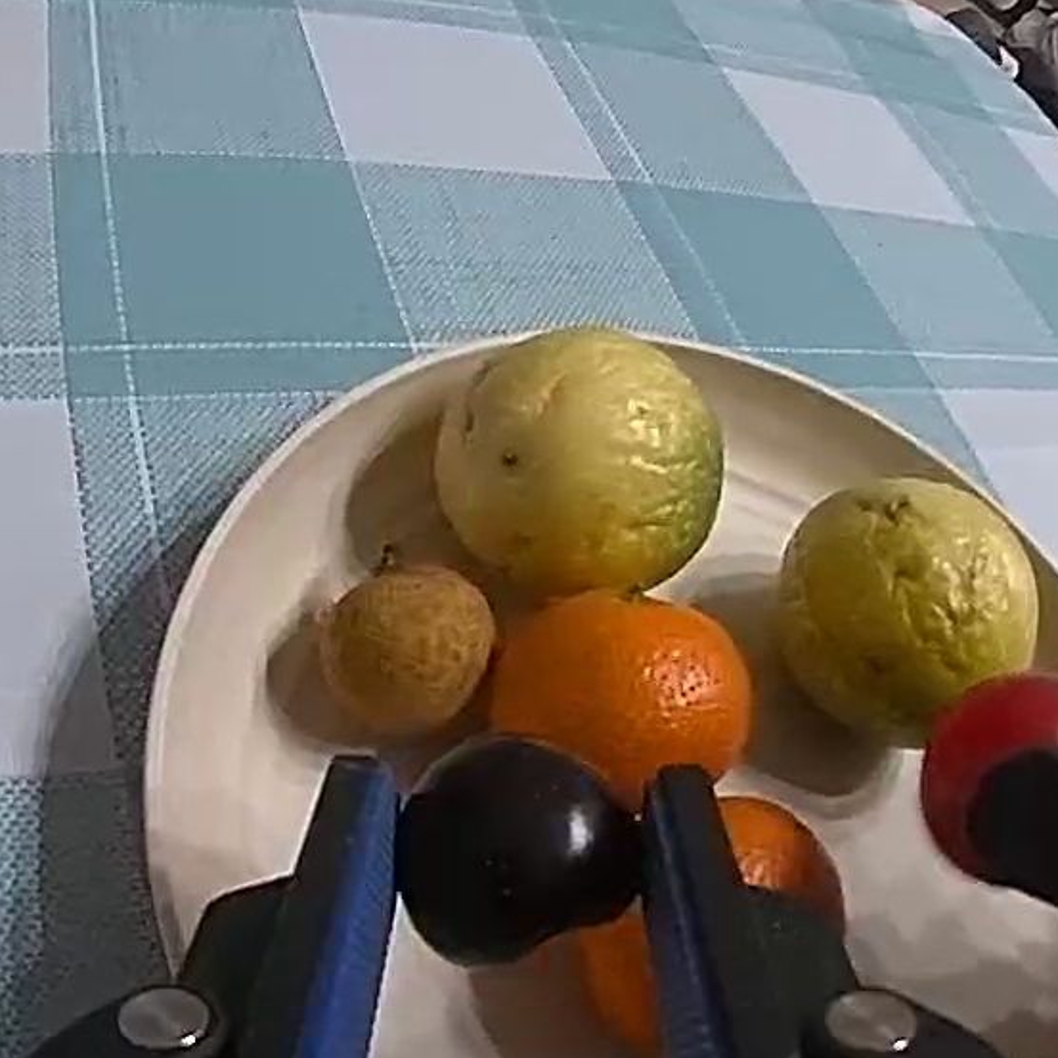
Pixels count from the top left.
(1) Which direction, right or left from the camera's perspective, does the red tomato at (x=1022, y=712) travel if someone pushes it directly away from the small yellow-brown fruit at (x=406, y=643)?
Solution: right
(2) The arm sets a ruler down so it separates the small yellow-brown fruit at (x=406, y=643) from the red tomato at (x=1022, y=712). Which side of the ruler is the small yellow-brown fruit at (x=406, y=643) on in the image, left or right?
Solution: left
